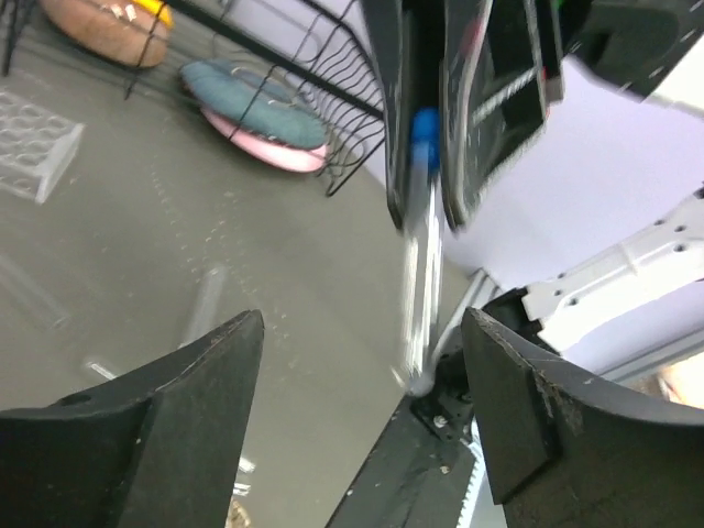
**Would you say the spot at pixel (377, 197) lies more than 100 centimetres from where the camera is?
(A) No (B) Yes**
(A) No

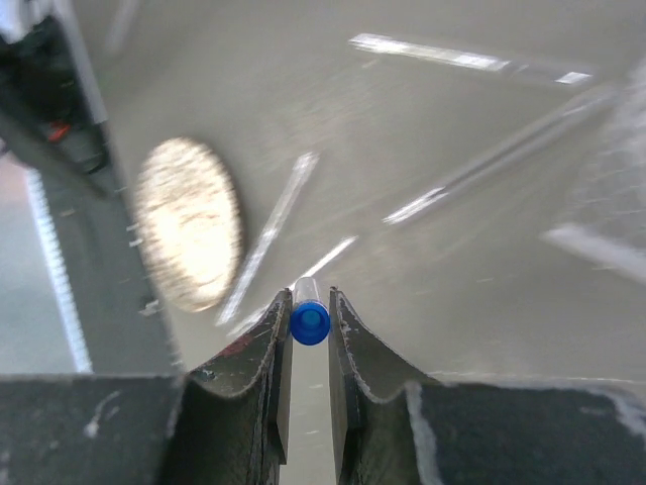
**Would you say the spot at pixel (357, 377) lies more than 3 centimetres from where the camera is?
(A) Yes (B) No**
(A) Yes

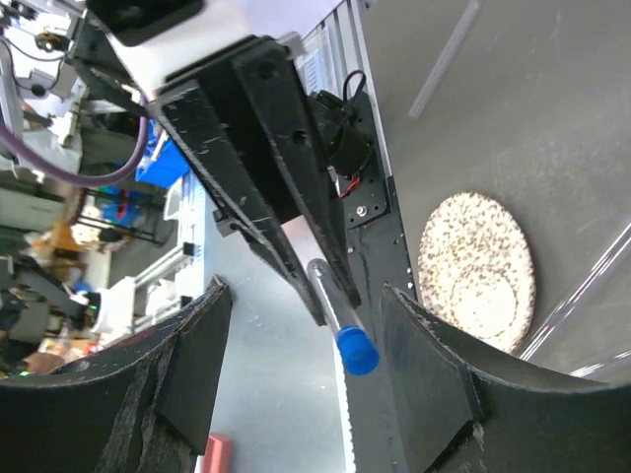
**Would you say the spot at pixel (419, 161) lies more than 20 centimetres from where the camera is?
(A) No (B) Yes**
(B) Yes

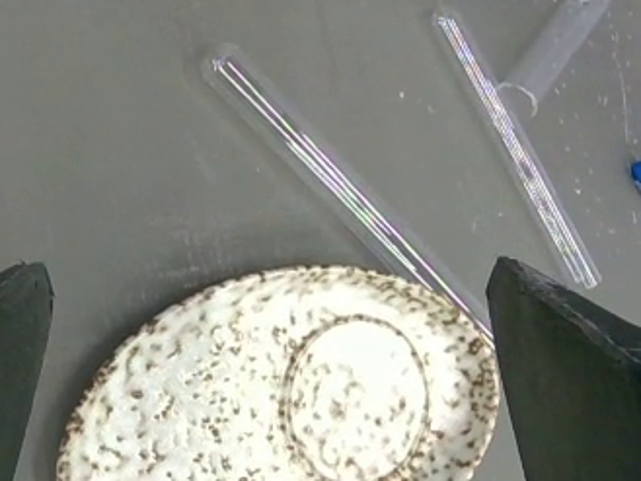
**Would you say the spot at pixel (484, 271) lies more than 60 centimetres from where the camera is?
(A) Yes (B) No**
(B) No

